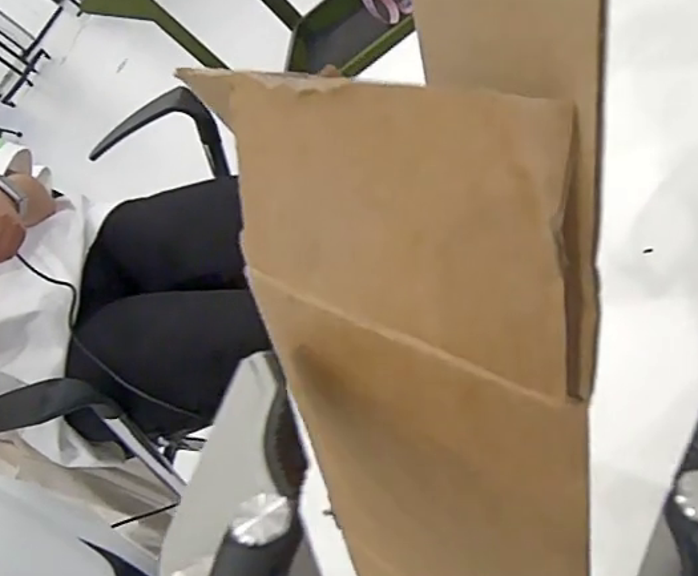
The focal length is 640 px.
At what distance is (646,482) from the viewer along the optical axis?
246 mm

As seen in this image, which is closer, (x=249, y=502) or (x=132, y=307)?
(x=249, y=502)

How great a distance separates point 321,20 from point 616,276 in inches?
41.05

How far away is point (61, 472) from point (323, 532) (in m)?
0.681

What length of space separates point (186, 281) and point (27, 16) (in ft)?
16.753

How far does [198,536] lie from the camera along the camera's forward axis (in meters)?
0.090

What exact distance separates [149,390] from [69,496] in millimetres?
281

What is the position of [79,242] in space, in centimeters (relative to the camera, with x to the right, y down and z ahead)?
(-34.1, -5.8, 92.1)

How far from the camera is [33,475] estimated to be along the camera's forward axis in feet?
3.118

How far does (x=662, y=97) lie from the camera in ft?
1.134

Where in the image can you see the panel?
(426, 314)

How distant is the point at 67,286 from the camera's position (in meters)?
0.860

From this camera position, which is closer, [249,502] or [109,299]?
[249,502]

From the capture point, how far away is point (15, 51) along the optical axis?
5122mm

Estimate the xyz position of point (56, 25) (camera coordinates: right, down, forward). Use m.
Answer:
(-2.126, -1.934, 5.391)

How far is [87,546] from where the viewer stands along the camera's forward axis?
1.840 ft

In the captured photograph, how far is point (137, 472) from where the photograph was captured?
0.965 m

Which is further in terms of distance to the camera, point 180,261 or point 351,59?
point 351,59
